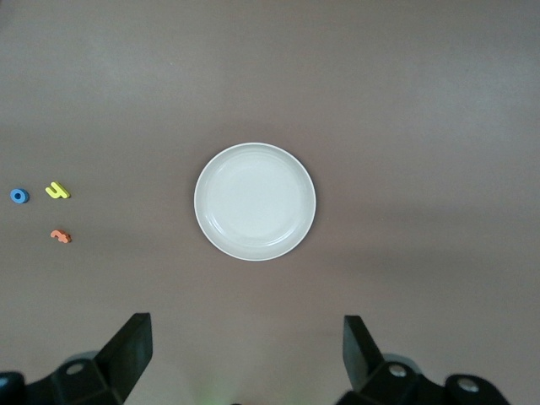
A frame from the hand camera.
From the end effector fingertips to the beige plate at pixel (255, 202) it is 40 centimeters.
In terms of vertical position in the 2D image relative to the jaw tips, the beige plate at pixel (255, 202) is further up.
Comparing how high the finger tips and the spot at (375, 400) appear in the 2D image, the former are higher.
